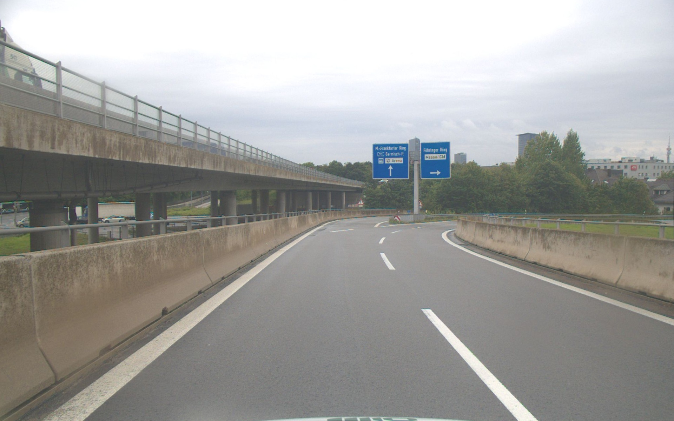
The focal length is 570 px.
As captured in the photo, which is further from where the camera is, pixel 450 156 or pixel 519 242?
pixel 450 156

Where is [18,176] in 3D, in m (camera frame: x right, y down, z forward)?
(-9.22, -0.81, 16.13)

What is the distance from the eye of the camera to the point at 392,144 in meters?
71.8

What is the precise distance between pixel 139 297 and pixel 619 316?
22.4 feet

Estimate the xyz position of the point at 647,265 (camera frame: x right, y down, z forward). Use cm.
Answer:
(583, 107, 1083)

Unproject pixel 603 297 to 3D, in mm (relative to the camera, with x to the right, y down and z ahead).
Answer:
(4834, 1597, 10504)

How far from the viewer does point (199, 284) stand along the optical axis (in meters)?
9.57

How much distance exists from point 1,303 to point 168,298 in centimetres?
378

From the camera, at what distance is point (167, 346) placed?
6.28 m

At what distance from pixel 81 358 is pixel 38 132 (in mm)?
6964

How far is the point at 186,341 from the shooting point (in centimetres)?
645

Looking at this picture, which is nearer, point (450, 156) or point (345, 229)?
point (345, 229)

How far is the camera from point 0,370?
403cm

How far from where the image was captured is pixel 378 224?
58033 millimetres

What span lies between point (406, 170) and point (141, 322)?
65.9 metres

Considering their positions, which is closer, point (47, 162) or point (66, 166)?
point (47, 162)

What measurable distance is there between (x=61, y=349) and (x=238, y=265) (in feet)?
28.1

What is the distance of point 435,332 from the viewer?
7.12 metres

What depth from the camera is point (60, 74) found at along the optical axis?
1185 centimetres

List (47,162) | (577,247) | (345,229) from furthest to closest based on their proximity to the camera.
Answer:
(345,229) > (47,162) > (577,247)

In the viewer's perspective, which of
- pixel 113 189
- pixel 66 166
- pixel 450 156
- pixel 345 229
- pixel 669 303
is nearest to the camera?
pixel 669 303

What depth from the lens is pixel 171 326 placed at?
736 cm

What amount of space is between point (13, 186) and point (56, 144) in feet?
19.5
